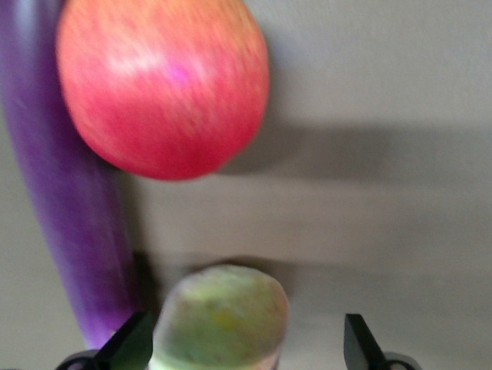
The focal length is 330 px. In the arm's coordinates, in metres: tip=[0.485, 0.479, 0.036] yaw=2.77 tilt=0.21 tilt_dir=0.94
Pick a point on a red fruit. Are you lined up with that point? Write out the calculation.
Red fruit: pixel (164, 75)
Going straight down, the gripper lands at: (251, 321)
Error right in the image ≈ -0.019 m
Error up in the image ≈ 0.114 m
Image right, in the arm's axes = (cos(yaw), sin(yaw)) = (cos(2.77), sin(2.77)) = (-0.932, 0.363)
Image up, in the arm's axes = (-sin(yaw), cos(yaw)) = (-0.363, -0.932)
Move = error right × image right + error up × image up = -0.019 × (-0.932, 0.363) + 0.114 × (-0.363, -0.932) = (-0.024, -0.113) m
Goal = tip + move = (0.485, 0.479) + (-0.024, -0.113) = (0.461, 0.366) m
Distance to move = √((-0.024)² + (-0.113)²) = 0.116 m
Lined up (within 0.02 m)? 0.116 ≥ 0.02, so no
